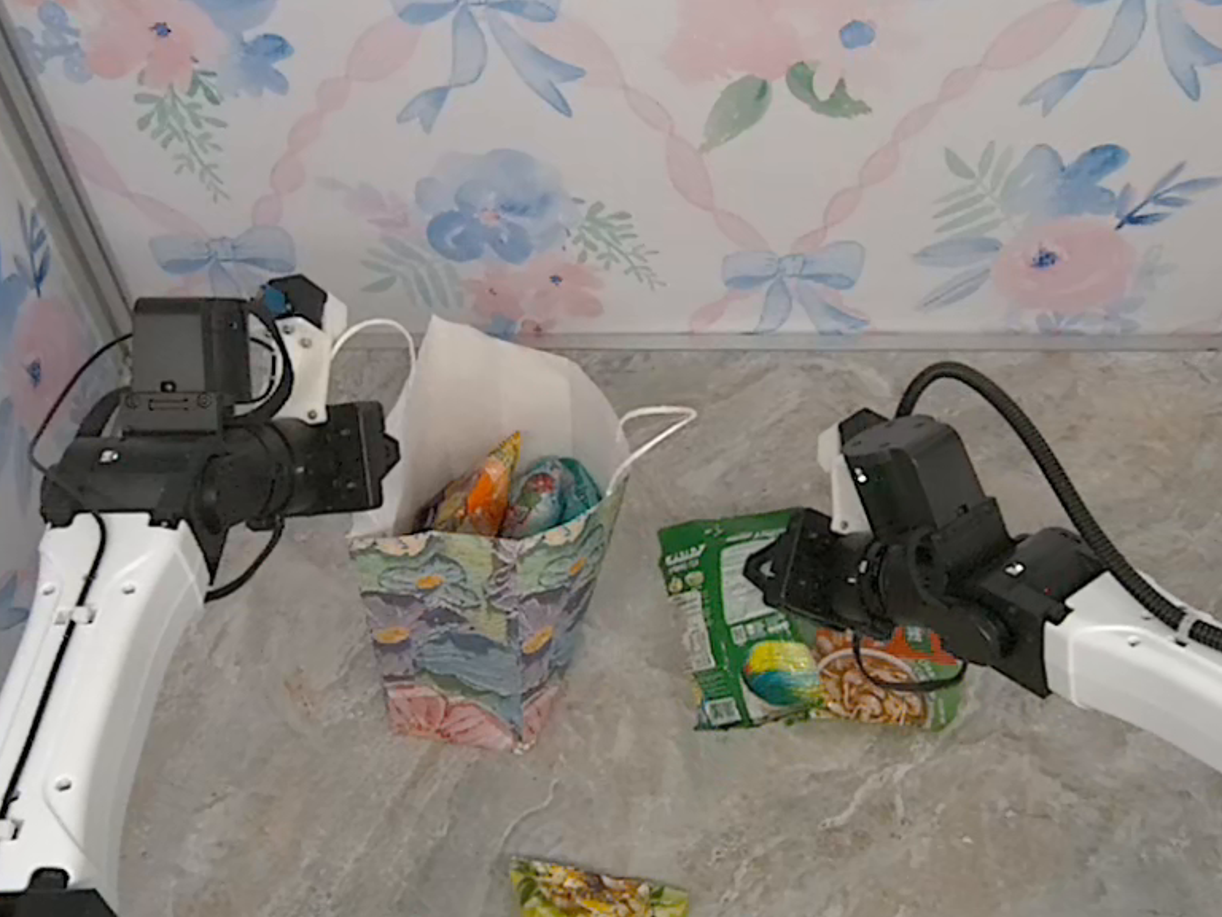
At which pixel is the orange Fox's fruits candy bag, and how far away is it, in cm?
(479, 500), 88.6 cm
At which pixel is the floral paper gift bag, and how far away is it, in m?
(482, 639), 0.839 m
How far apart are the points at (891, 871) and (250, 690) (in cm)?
53.2
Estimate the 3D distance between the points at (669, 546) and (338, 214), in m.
0.486
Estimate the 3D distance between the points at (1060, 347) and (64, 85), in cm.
98.6
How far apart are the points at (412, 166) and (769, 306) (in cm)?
38.9
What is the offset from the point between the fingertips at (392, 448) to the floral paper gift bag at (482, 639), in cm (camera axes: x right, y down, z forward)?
6.1, 13.5, 1.6
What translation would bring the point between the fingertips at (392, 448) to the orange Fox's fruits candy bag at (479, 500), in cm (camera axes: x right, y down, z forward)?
5.3, 3.8, 6.3
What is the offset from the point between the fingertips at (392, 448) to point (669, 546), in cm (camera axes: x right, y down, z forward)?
19.6, 7.6, 11.8
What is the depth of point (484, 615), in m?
0.819
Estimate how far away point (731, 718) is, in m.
0.876
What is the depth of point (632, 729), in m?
0.963
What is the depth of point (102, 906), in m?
0.419
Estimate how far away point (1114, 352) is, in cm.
123.6
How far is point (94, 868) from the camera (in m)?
0.436
